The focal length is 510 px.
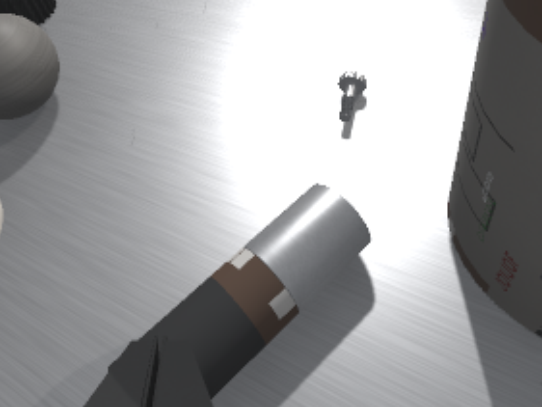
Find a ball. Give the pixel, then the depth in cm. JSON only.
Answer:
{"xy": [2, 66], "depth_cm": 16.7}

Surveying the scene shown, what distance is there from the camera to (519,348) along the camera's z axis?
13.3 cm

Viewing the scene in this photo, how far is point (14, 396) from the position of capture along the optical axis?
0.140 m

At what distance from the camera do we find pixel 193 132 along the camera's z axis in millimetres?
181

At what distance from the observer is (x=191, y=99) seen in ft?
0.626

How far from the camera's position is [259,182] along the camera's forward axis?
0.166 m

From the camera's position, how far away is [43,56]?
6.99 inches

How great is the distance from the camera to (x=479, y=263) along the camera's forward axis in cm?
13.0

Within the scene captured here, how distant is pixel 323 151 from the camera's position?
6.67 inches

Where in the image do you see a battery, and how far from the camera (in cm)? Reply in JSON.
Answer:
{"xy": [265, 284], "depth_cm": 12.6}
